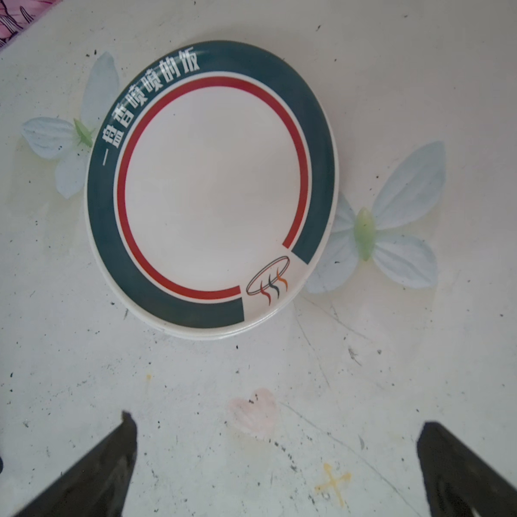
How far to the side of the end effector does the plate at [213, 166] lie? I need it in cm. left: 4.4 centimeters
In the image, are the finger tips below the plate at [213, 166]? yes
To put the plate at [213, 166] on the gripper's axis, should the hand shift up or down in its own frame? up
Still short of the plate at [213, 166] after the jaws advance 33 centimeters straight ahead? no
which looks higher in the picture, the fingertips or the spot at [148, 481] the fingertips
